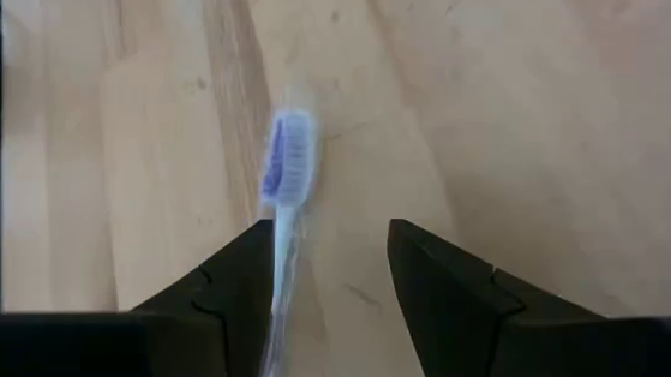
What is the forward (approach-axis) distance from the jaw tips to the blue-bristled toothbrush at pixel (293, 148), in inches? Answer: 1.1 in.
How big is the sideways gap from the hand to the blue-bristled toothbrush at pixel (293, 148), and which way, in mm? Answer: 11 mm left.
